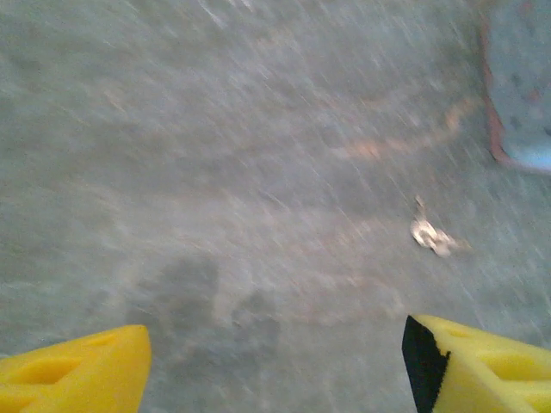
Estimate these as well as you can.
the surface at (419, 298) depth (from camera) - 20.8 cm.
the surface at (74, 215) depth (from camera) - 17.4 cm.
the surface at (59, 308) depth (from camera) - 16.4 cm.
the surface at (18, 83) depth (from camera) - 18.1 cm.
the surface at (374, 334) depth (from camera) - 19.7 cm.
the surface at (83, 66) depth (from camera) - 19.0 cm.
camera-to-surface at (481, 175) distance - 23.8 cm.
